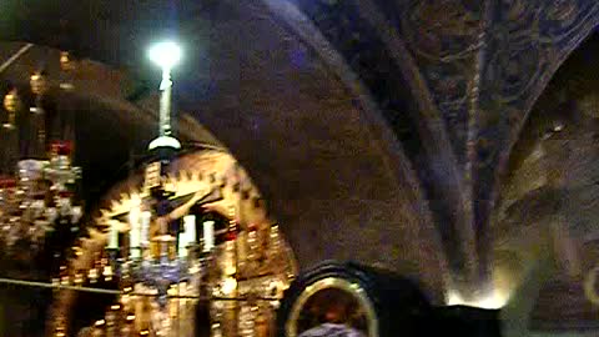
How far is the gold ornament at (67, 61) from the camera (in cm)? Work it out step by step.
Endpoints: (64, 51), (68, 70)
True size ≈ 12.3 cm
Size in the image = √((68 - 64)² + (70 - 51)²) = 19 px
Focal length ≈ 1070 px
Distance = focal length · true size / size in the image = 1070 · 12.3 / 19 = 692.7 cm
